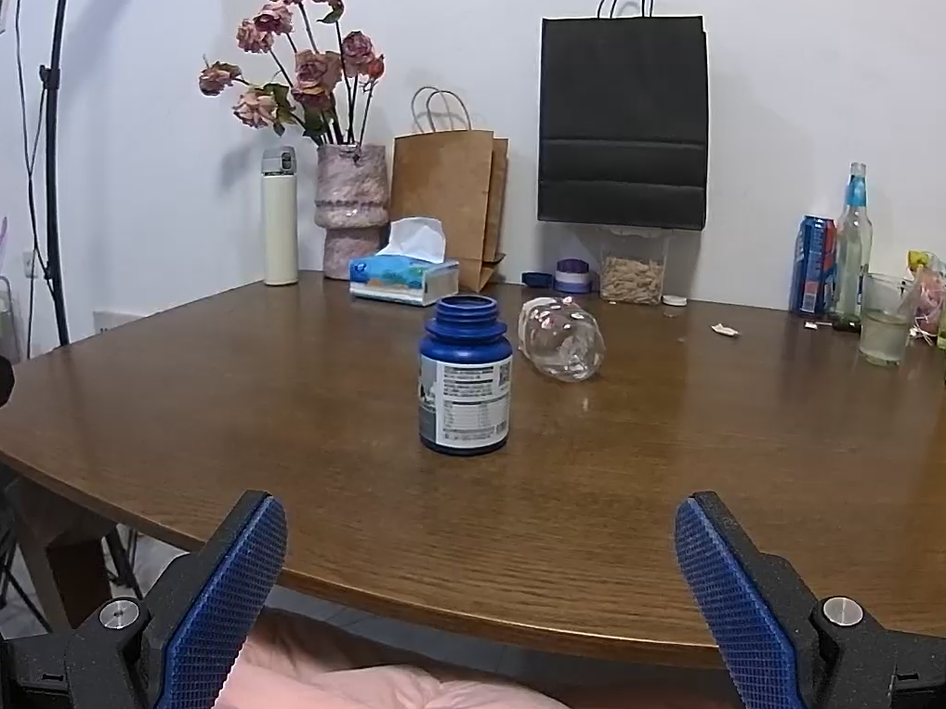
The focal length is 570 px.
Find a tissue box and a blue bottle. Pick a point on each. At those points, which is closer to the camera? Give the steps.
Tissue box: at (399, 280), depth ≈ 80.1 cm
Blue bottle: at (466, 350), depth ≈ 36.5 cm
Comparison: 36.5 < 80.1
Answer: blue bottle
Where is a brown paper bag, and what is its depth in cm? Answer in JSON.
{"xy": [445, 175], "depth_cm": 92.4}
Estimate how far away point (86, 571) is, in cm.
47.6
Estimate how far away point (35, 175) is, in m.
1.313
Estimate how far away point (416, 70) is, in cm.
96.0
